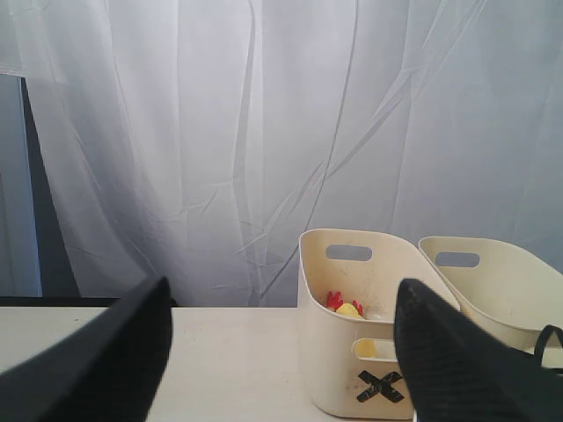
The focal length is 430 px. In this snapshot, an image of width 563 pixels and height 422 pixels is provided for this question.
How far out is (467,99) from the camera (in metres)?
0.77

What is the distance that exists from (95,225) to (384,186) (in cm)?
59.8

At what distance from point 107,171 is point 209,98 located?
259 millimetres

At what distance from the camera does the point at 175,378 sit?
0.56 metres

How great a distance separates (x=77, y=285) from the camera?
39.56 inches

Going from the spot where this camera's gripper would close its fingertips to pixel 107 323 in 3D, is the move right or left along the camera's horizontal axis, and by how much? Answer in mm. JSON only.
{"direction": "left", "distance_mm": 37}

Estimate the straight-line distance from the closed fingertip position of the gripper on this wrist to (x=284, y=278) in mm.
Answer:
779

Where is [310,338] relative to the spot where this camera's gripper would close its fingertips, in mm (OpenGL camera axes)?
(34, -143, -400)

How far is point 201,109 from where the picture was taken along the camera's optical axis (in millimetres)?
749

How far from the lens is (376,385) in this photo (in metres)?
0.49

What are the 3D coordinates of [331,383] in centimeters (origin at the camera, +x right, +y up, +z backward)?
(5.8, -22.0, -49.9)

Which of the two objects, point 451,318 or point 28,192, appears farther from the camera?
point 28,192

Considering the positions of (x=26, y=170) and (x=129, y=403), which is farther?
(x=26, y=170)

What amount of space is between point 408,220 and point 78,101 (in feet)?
2.13

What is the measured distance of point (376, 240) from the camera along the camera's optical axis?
0.70 metres

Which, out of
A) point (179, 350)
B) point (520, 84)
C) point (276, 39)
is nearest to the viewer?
point (179, 350)

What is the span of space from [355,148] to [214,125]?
10.10 inches

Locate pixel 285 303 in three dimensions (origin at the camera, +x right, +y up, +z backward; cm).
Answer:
(1.0, -23.6, -91.0)

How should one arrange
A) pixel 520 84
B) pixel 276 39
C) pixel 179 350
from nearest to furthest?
pixel 179 350, pixel 276 39, pixel 520 84

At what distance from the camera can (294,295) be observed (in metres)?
0.90

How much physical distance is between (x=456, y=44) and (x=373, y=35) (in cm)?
14.4

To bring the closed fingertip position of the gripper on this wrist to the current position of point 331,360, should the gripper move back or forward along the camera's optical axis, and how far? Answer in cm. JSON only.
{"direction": "forward", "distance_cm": 36.8}

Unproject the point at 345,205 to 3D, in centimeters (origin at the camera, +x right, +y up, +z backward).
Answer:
(12.4, -2.7, -82.8)

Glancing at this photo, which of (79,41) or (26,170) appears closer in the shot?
(79,41)

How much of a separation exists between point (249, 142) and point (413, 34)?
0.33 metres

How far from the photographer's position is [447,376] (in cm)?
8.7

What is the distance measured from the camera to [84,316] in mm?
657
